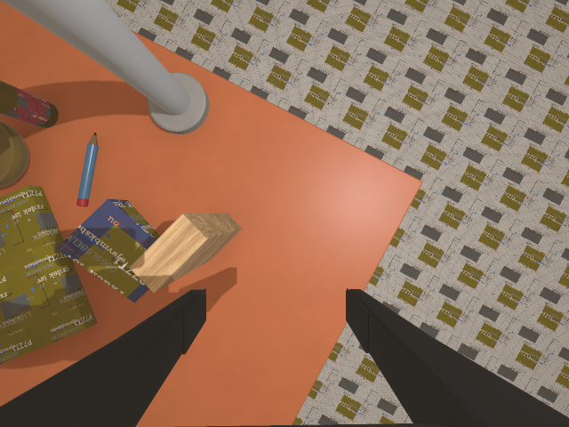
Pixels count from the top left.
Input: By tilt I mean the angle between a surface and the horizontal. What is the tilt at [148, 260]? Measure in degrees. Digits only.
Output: 0
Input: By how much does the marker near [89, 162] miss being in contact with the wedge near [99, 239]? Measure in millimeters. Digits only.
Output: 35
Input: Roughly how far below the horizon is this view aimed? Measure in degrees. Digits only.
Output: 88
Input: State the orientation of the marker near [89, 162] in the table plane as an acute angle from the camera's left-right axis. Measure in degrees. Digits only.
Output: 79
